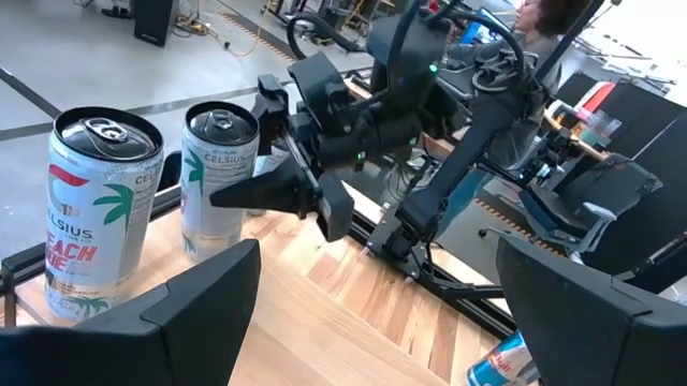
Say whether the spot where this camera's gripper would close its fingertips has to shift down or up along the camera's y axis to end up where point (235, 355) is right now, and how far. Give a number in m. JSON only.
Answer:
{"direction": "down", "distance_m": 0.022}

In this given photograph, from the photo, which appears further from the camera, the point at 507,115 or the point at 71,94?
the point at 71,94

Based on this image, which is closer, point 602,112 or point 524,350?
point 524,350

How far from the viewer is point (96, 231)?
20.9 cm

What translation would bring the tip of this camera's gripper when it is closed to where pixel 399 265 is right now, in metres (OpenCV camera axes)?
(0.103, 0.126, 0.618)

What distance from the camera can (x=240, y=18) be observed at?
193.12 inches

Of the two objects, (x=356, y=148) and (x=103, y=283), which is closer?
(x=103, y=283)

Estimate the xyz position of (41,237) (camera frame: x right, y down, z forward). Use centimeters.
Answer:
(-119.7, 16.4, 135.3)

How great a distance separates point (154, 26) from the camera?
3.035 meters

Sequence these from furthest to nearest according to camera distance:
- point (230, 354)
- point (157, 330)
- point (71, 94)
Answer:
point (71, 94) > point (230, 354) > point (157, 330)

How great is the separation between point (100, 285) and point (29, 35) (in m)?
3.091

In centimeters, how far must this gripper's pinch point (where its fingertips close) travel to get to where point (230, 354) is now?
5.0

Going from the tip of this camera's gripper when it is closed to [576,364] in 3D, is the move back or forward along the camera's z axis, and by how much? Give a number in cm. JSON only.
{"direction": "back", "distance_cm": 3.6}

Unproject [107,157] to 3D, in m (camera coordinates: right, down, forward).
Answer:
(-0.129, -0.021, 0.187)

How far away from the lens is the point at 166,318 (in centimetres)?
6.0

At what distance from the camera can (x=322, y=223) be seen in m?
0.304

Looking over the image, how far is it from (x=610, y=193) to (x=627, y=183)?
0.446 feet

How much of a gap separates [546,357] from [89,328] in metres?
0.096

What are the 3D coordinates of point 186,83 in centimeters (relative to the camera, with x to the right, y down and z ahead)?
(-131.7, -93.4, 285.7)

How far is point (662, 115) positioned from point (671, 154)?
0.719 m

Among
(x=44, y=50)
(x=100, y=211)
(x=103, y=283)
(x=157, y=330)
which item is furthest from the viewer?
(x=44, y=50)

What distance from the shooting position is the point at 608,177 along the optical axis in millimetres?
2840

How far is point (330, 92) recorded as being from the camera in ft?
0.870

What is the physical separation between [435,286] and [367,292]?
0.167m

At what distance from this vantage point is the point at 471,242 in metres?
2.885

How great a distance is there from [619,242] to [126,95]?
12.784ft

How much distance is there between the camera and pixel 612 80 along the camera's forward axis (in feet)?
13.449
